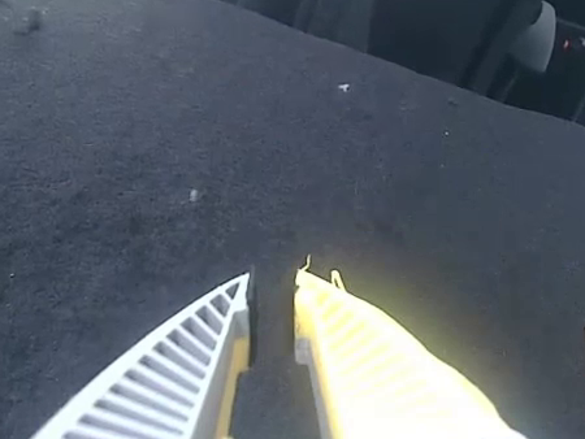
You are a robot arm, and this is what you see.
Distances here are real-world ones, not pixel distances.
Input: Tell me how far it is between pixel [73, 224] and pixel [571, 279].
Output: ~0.281 meters
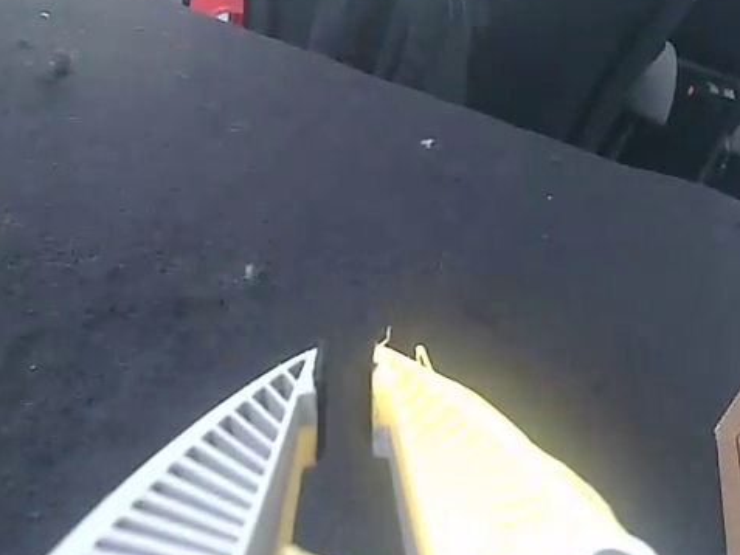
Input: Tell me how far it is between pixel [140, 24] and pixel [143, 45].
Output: ~0.036 meters
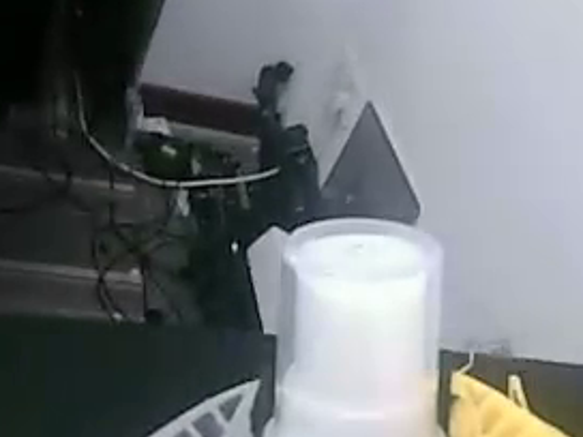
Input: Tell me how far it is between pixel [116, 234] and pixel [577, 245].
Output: ~0.975 meters
